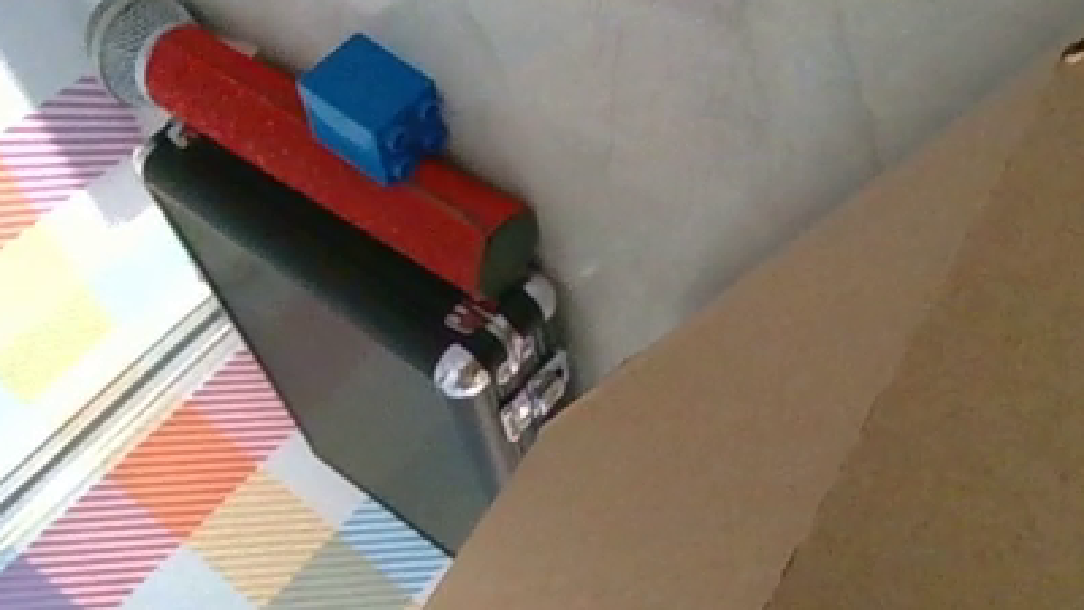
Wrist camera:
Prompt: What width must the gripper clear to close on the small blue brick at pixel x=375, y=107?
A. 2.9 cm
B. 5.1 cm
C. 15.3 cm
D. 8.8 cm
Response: B

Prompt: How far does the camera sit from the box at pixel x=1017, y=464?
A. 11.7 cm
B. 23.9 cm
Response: A

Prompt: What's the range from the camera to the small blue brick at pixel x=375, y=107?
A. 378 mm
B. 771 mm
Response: A

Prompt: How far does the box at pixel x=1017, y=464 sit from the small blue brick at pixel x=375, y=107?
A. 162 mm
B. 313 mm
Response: B

